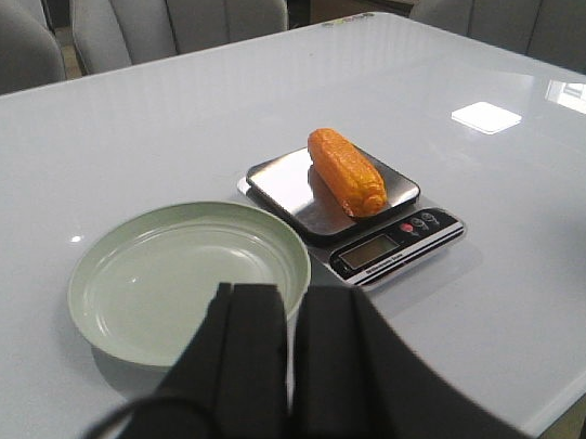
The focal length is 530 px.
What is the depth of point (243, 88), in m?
0.835
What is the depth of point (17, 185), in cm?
61.1
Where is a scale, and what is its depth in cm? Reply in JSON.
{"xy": [375, 247], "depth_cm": 47.7}
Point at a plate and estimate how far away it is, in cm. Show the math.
Pixel: (144, 283)
Endpoints: (75, 323), (294, 233)
Apparent span = sqrt((294 - 75)^2 + (323 - 233)^2) = 237 px
Real span: about 19.5 cm
Distance from the camera = focal length * real span / apparent span = 530 * 19.5 / 237 = 43.6 cm
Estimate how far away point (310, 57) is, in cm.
93.7
